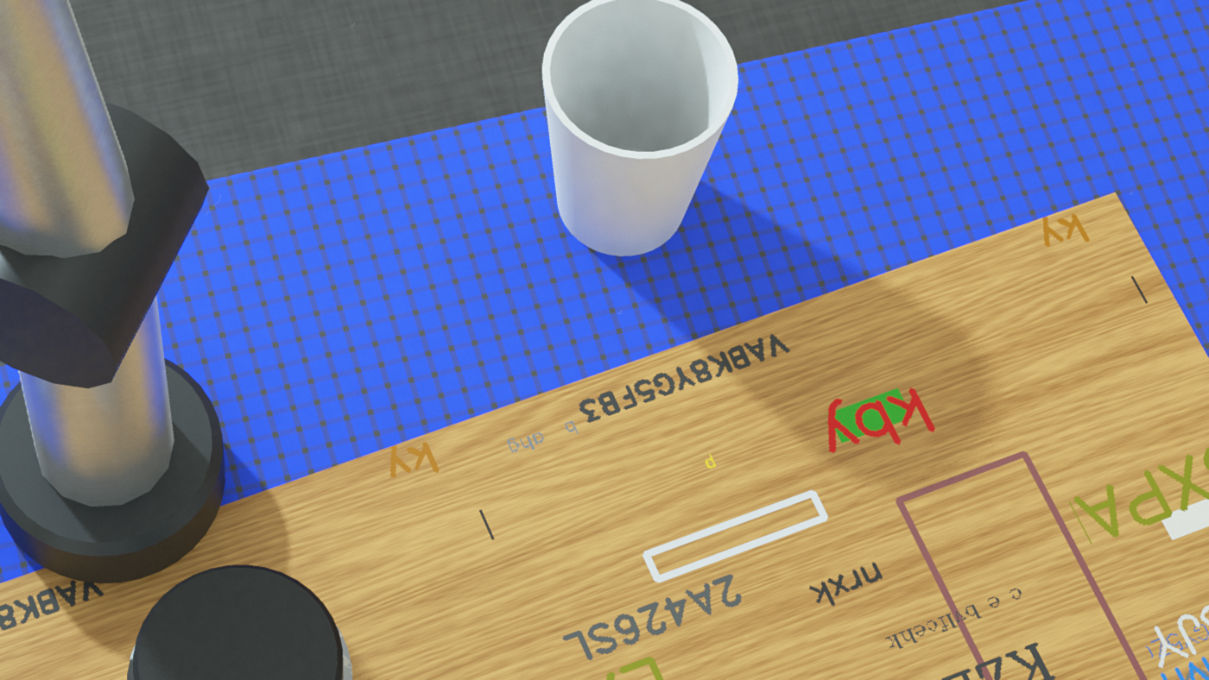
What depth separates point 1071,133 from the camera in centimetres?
135.2

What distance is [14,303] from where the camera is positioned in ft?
3.39

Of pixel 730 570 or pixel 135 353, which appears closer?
pixel 135 353

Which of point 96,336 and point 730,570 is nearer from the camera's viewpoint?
point 96,336

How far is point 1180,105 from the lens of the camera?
1362 mm

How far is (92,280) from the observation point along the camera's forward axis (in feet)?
3.38

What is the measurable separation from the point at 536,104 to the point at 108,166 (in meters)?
1.12

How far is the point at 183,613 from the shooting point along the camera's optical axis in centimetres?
109.8

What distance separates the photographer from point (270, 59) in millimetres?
2120

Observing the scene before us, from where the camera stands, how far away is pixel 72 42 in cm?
96.2

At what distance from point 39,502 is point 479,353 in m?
0.19

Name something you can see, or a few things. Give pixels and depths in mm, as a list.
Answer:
- cup [636, 105]: 1305 mm

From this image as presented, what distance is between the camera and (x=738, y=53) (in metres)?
2.15

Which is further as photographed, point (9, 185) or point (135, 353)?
point (135, 353)

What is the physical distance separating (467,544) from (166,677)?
18.7 centimetres

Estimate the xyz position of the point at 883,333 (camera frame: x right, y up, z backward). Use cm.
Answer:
(11.6, 0.3, -129.9)

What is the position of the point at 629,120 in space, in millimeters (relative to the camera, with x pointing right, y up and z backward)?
(11, 93, -1313)

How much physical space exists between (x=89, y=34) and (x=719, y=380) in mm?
952
